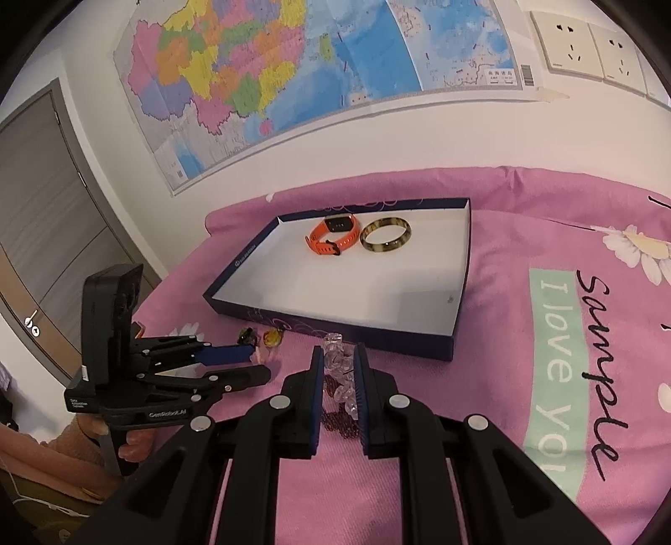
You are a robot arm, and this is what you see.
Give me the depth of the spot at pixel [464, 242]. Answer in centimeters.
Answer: 24.5
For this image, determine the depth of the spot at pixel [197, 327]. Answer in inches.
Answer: 12.4
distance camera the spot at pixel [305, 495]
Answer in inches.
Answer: 5.1
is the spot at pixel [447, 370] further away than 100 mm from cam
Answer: Yes.
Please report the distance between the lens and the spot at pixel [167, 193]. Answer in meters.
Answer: 0.692
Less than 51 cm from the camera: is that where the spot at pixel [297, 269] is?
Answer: Yes.
